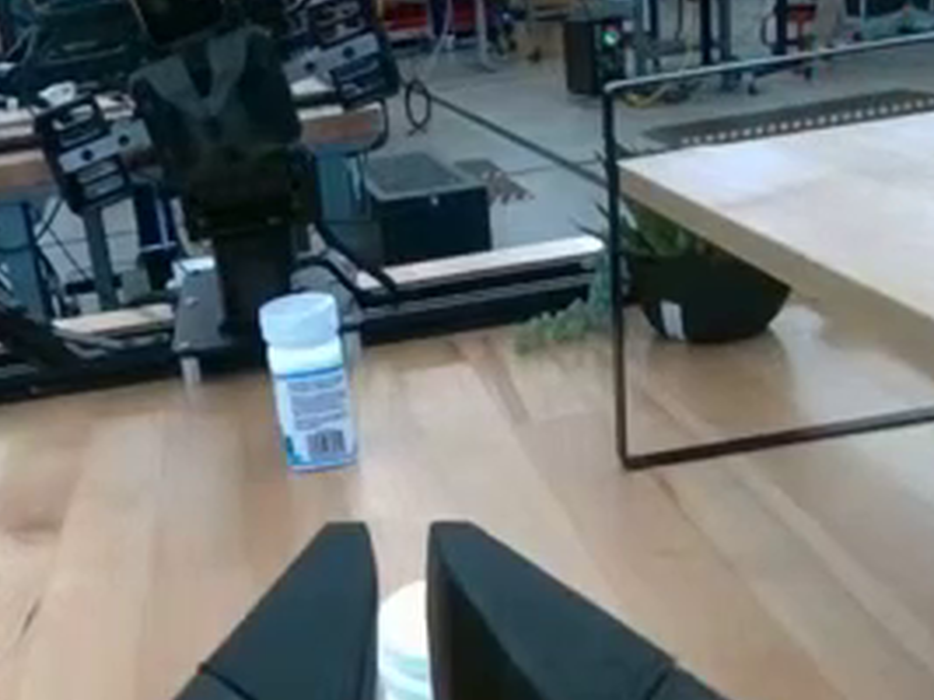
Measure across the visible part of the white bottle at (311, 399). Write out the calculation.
True size ≈ 8.9 cm
Edges: (295, 294), (322, 466)
Size in the image = √((322 - 295)² + (466 - 294)²) = 174 px
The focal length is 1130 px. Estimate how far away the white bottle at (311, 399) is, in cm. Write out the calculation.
Distance = focal length × true size / size in the image = 1130 × 8.9 / 174 = 57.8 cm
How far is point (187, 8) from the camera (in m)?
0.573
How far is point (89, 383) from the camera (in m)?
0.754
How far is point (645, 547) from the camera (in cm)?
45.3
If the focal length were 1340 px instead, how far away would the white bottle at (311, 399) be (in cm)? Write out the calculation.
Distance = focal length × true size / size in the image = 1340 × 8.9 / 174 = 68.5 cm
